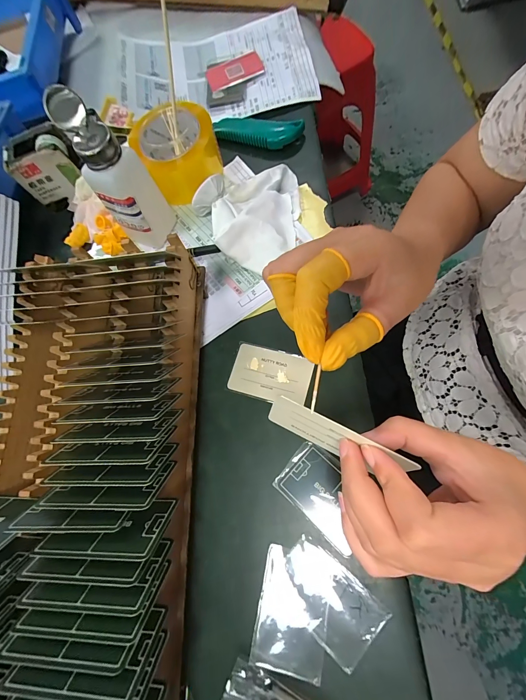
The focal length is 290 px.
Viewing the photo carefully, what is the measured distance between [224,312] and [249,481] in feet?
0.618

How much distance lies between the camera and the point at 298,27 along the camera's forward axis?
483 millimetres

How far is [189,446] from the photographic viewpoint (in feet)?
0.909

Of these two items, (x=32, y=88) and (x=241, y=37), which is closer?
(x=32, y=88)

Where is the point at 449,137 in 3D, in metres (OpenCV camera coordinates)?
(0.843, -0.959, 1.395)

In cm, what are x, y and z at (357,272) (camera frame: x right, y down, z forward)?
(5.1, -4.2, 16.3)

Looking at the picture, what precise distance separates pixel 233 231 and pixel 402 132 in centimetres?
148.5

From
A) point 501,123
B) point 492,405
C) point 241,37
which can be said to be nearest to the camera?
point 501,123

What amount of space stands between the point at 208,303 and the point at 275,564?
280 mm

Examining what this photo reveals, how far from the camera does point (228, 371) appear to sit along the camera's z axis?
0.320 meters

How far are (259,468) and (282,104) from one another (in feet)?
1.613

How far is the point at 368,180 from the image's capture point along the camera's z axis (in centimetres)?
124.5

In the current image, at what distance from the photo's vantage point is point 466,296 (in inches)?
14.56

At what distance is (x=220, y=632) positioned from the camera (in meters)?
0.239

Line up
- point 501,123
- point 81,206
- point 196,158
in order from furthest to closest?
1. point 81,206
2. point 196,158
3. point 501,123

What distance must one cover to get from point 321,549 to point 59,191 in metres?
0.546

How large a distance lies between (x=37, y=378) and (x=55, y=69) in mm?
535

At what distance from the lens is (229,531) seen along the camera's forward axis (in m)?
0.263

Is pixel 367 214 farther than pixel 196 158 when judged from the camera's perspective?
Yes

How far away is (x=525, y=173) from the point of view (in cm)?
25.0

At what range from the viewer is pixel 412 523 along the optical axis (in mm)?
121

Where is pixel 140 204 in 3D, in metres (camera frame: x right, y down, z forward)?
(-0.150, -0.175, 0.361)

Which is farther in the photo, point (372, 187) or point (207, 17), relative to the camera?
point (372, 187)
